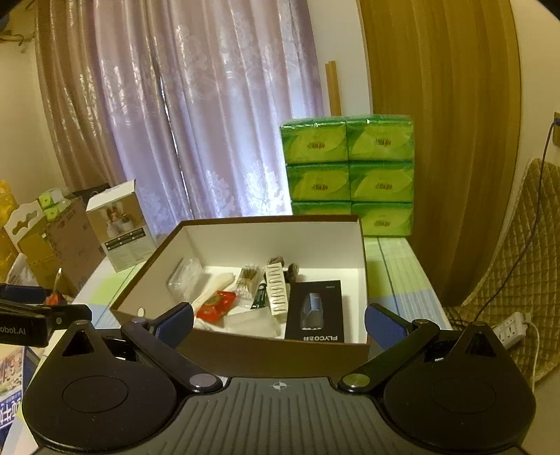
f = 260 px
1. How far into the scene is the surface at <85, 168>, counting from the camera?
approximately 56.8in
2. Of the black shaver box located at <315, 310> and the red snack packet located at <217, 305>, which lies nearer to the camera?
the black shaver box
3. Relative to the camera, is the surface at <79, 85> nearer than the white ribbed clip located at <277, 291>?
no
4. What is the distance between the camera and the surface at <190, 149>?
approximately 53.9in
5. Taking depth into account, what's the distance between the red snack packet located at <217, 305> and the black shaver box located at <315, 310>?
approximately 6.6in
